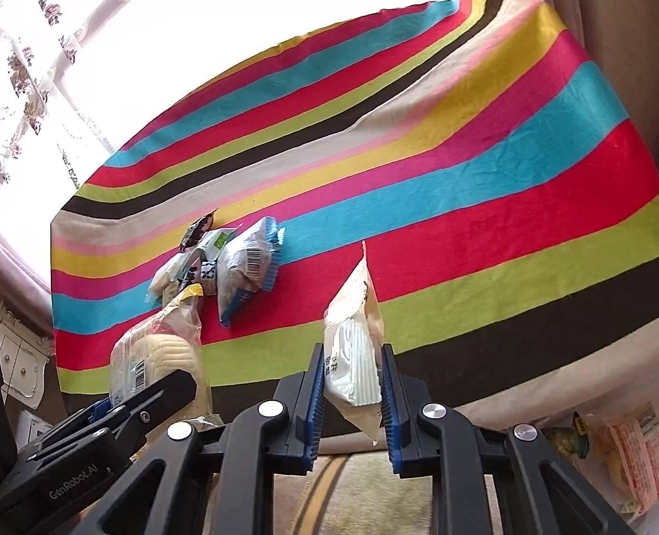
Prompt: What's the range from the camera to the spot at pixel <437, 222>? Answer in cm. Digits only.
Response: 24

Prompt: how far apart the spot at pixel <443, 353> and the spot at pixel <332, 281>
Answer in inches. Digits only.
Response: 4

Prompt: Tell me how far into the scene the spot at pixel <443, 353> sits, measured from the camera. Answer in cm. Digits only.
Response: 17

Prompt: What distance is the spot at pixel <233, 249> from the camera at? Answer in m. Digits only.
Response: 0.26

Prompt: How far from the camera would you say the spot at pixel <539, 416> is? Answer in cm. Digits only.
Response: 13

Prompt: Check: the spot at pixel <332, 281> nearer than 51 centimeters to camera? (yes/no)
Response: Yes

